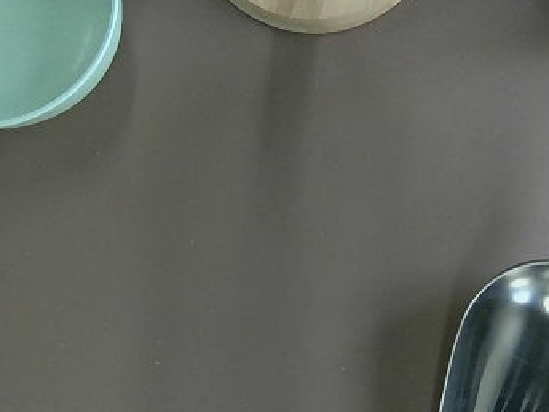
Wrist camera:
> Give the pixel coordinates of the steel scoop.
(540, 401)
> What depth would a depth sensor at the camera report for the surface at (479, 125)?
~0.426 m.
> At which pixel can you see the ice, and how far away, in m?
No ice in view.
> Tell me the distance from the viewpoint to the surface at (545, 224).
~0.415 m.
